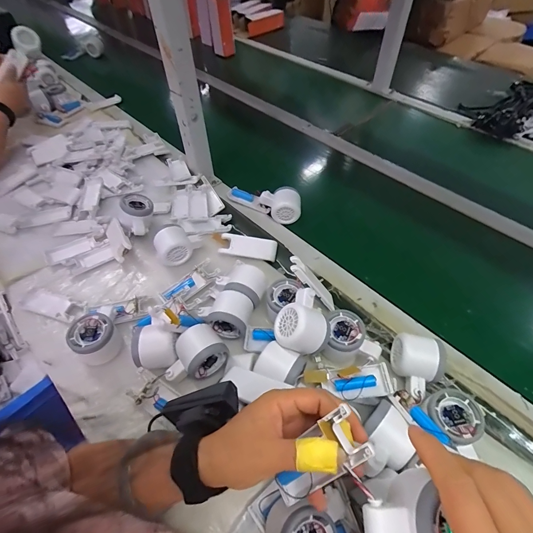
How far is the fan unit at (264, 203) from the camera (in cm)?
64.4
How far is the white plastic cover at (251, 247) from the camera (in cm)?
57.3
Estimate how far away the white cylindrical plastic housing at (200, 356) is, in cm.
41.5
